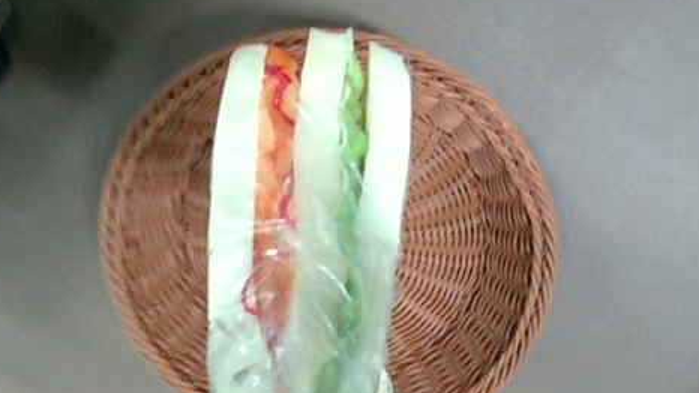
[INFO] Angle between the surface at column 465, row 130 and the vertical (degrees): 26°
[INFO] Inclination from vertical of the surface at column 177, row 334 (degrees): 34°
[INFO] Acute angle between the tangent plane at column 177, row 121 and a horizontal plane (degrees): 60°
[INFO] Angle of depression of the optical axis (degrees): 71°
